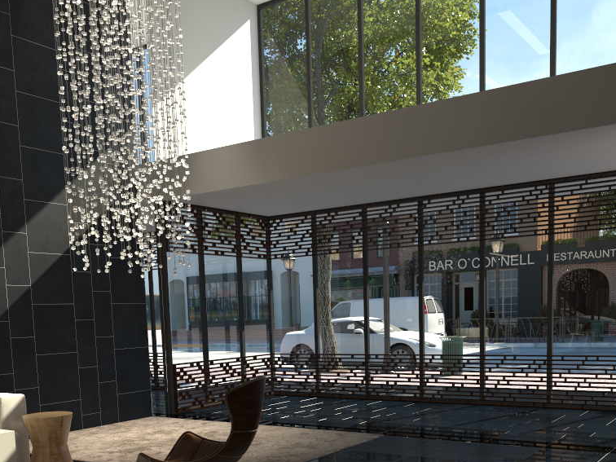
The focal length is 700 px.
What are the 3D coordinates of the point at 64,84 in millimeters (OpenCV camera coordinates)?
(-2739, -1596, 8482)

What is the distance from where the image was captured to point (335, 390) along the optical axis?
10.3m

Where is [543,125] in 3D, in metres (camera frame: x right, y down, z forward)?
(2.12, -0.91, 6.76)

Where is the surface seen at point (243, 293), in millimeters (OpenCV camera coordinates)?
(-980, 938, 10711)

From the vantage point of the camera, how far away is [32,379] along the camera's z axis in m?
7.52

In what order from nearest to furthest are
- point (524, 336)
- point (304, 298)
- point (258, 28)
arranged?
point (524, 336)
point (304, 298)
point (258, 28)

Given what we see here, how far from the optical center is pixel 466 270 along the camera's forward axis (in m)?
9.45

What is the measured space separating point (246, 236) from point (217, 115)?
5.72 ft

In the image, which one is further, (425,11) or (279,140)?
(425,11)

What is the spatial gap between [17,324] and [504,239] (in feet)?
19.5

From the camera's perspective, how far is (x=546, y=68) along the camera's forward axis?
9.17 metres

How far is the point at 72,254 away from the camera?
822 centimetres

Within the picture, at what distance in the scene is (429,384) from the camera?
9.57 metres

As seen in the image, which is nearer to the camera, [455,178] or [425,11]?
[455,178]

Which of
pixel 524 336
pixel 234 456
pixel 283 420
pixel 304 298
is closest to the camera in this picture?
pixel 234 456

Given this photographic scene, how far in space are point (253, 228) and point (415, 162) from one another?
381 centimetres

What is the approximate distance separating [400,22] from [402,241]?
2.88 metres

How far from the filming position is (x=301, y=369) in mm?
10785

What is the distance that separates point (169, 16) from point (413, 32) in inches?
127

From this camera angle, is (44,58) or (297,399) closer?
(44,58)

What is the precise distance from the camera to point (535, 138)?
6.83m

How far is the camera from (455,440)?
21.7 feet

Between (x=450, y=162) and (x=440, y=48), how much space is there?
275cm
